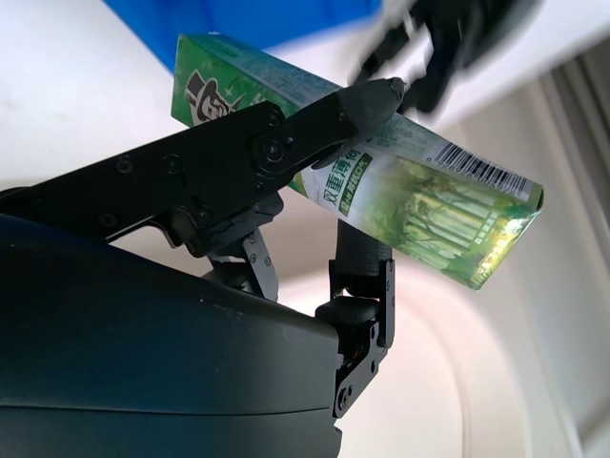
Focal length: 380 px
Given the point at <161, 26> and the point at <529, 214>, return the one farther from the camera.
The point at <161, 26>.
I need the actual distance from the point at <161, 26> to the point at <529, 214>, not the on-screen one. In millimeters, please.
266 millimeters.
